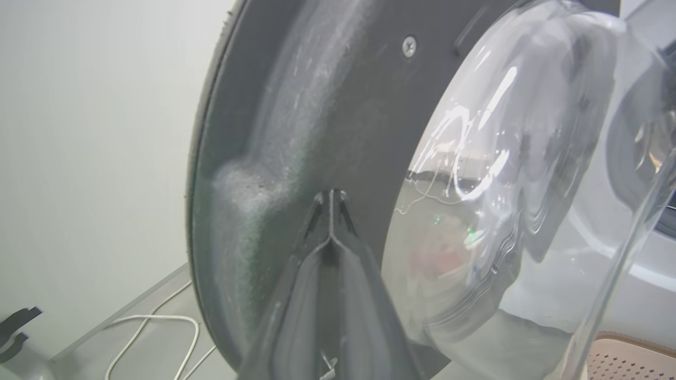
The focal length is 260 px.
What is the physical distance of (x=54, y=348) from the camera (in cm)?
63.0

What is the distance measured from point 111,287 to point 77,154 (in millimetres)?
399

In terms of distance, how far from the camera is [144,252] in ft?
2.59

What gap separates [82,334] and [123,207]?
0.38 metres

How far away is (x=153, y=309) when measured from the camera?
0.79 metres

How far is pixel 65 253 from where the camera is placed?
62.1cm

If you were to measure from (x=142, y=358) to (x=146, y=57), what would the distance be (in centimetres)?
78.7

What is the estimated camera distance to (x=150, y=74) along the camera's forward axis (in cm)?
67.4

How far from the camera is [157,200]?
783 mm

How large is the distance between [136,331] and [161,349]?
125 millimetres

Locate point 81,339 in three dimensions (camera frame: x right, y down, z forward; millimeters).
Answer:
(-720, 448, 687)

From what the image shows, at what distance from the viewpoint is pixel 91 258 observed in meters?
0.67

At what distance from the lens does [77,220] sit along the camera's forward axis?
24.61 inches

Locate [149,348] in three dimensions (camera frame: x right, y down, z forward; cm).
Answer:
(-50.7, 45.2, 67.7)

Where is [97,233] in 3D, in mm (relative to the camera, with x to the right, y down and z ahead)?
(-635, 139, 669)

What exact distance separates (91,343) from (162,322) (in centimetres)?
19.8

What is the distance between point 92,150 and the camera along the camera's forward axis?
0.62 metres
